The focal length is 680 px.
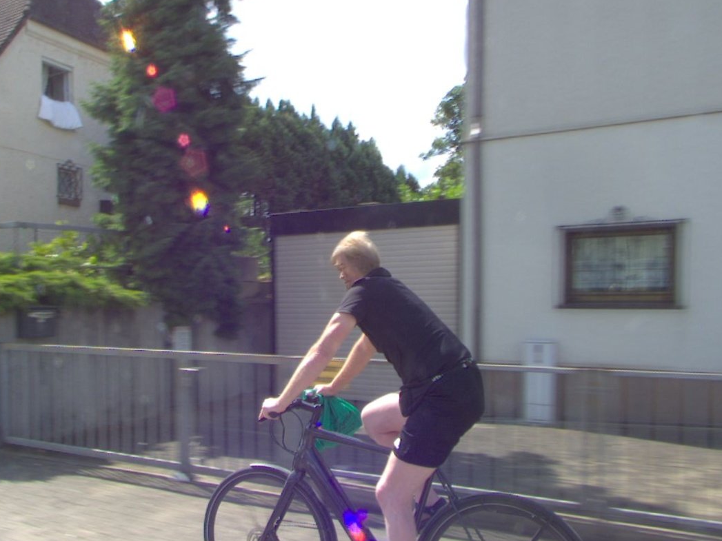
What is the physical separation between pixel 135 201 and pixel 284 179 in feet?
28.9

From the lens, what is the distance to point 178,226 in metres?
8.41

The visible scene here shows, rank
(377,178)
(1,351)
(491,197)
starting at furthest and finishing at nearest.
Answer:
(377,178) → (491,197) → (1,351)

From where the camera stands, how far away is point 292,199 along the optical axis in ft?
56.0

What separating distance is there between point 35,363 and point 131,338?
1.49 metres

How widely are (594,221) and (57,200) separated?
12.9 meters

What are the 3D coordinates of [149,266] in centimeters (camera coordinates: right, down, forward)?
(-276, -6, 853)

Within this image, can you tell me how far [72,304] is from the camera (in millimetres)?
7128

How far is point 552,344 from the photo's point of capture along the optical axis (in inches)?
320

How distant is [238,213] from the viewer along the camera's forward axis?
9.88m

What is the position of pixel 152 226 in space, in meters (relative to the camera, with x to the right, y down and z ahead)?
(-2.67, -0.55, 8.43)

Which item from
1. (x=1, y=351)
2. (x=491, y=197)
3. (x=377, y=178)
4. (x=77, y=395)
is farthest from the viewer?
(x=377, y=178)

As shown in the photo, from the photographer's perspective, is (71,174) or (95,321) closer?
(95,321)

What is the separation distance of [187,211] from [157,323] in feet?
4.77

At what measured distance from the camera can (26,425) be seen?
6.57 metres

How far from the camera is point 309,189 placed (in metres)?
18.5

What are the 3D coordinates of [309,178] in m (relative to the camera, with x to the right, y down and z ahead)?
(-1.43, -2.36, 18.15)

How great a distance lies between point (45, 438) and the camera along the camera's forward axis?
6726 millimetres

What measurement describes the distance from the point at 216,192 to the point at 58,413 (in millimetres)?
3381

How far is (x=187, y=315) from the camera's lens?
8.76 meters

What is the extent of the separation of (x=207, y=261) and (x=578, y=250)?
4.54m

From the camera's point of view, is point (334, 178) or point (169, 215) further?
point (334, 178)

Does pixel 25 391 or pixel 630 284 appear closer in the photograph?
pixel 25 391
